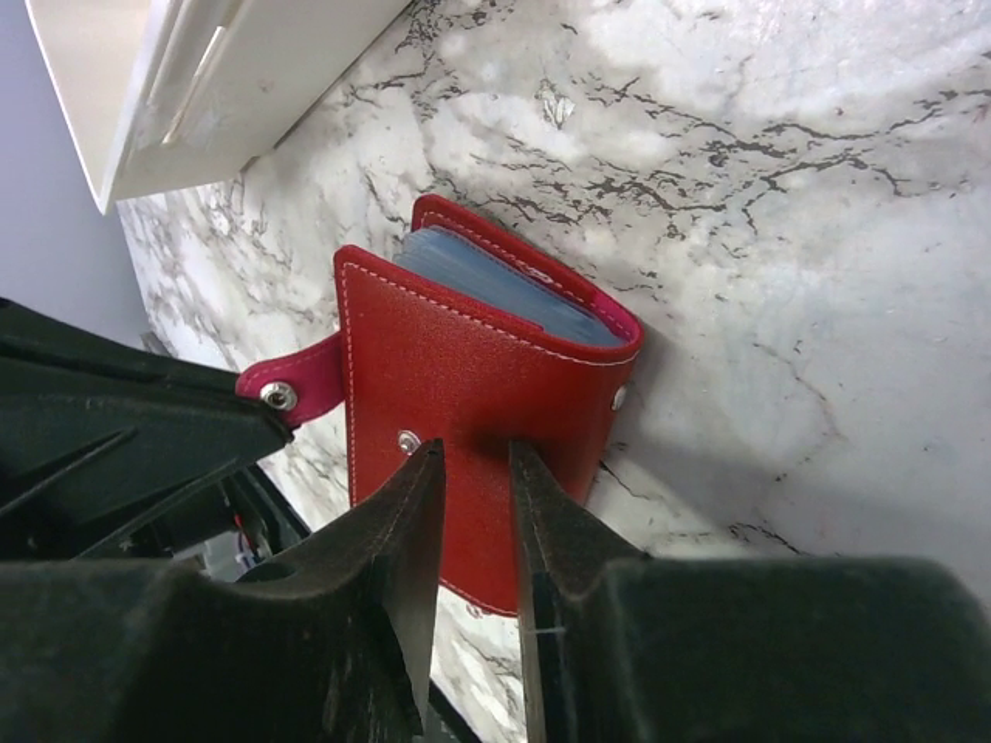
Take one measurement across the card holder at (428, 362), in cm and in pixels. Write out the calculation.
Physical span ≈ 7.9 cm
Edges: (338, 295), (587, 487)
Span in pixels = √((587 − 338)² + (487 − 295)²) = 314 px
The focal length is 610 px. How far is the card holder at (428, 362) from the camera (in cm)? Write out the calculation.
Depth = focal length × physical span ÷ span in pixels = 610 × 7.9 ÷ 314 = 15.3 cm
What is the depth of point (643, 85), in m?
0.116
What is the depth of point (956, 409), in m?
0.092
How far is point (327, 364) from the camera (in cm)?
16.8
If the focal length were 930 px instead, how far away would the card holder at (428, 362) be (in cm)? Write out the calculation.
Depth = focal length × physical span ÷ span in pixels = 930 × 7.9 ÷ 314 = 23.4 cm
